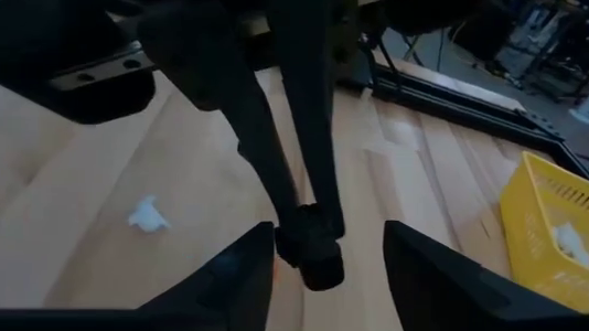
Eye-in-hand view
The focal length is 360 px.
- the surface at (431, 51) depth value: 356.7cm.
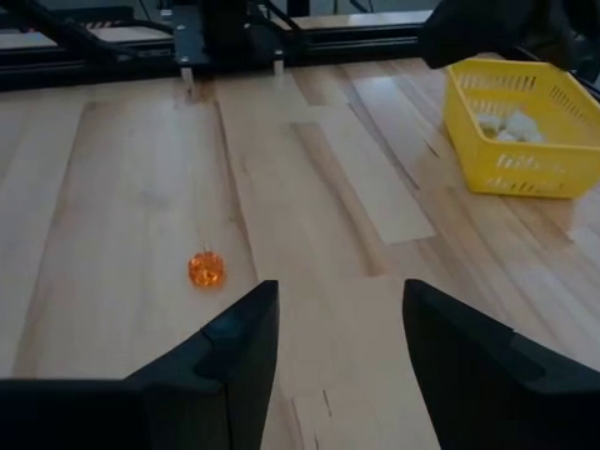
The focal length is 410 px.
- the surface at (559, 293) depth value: 26.0cm.
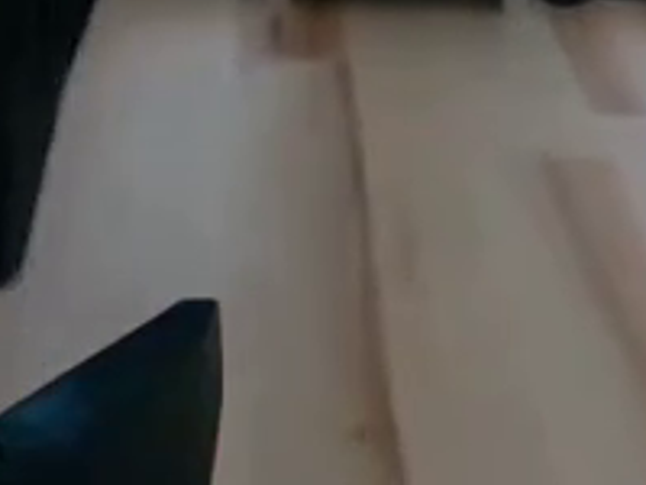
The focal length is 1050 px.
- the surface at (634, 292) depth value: 32.4cm.
